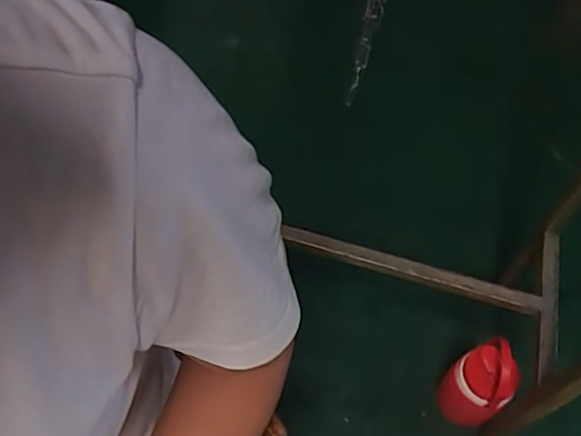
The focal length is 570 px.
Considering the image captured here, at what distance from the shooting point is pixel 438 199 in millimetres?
2311

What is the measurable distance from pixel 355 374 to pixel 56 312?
1175mm

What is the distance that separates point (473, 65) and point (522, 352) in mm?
1129

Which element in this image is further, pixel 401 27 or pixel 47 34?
pixel 401 27

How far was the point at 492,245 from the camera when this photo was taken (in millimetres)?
2248

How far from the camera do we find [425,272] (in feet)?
3.54

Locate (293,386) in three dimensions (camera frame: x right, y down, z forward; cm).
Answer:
(0.8, 38.3, 130.0)

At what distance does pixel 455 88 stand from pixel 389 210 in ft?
1.92

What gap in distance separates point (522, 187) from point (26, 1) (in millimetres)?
2088

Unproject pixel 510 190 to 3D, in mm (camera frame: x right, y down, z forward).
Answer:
(801, -102, 2091)

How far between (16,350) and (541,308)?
101.7 cm

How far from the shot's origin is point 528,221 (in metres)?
2.11

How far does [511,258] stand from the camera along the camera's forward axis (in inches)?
85.33

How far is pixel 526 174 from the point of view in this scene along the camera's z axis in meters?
2.02

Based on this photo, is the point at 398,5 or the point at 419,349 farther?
the point at 398,5

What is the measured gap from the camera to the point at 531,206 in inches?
81.31

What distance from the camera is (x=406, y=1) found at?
1986mm

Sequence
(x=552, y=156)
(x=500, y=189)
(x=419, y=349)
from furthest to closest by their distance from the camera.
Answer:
1. (x=500, y=189)
2. (x=552, y=156)
3. (x=419, y=349)

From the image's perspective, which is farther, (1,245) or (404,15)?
(404,15)

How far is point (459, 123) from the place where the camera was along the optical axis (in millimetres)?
2128

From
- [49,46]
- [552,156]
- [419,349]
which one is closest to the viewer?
[49,46]

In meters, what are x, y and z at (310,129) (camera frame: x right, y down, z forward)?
(0.083, -0.366, 2.386)

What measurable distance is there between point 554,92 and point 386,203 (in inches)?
31.07
